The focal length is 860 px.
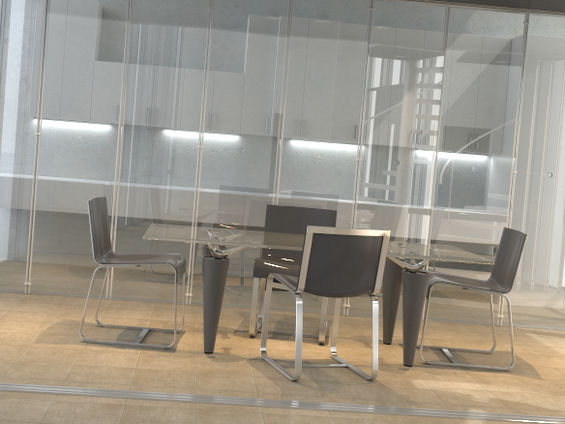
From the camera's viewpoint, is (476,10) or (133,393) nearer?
(133,393)

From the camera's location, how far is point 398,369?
5588 millimetres

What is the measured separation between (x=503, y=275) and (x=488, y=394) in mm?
1151

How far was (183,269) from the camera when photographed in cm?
595

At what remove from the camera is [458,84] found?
7.30 m

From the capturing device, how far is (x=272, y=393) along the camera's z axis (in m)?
4.77

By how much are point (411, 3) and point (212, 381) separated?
12.6 feet

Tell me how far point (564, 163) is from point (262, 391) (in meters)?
3.92

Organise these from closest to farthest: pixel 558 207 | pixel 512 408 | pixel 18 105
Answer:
pixel 512 408 < pixel 18 105 < pixel 558 207

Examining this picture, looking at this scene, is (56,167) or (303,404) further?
(56,167)

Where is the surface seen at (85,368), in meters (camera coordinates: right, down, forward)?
(-1.13, 0.90, 4.94)

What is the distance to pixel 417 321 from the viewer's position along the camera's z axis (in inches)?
222

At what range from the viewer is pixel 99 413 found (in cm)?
416

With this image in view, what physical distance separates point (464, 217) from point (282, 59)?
2.05 m

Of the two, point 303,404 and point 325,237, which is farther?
point 325,237

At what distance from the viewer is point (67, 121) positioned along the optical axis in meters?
6.99

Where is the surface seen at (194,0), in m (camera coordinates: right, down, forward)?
(-0.72, -1.74, 7.00)

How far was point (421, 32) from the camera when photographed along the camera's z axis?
23.7 ft

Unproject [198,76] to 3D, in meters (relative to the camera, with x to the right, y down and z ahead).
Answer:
(-0.69, -1.12, 7.05)

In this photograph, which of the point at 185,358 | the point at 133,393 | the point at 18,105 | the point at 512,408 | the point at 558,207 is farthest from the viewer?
the point at 558,207

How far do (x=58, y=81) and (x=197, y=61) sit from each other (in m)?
1.15

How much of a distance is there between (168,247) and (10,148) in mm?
1533

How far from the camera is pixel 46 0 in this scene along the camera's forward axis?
6880 mm
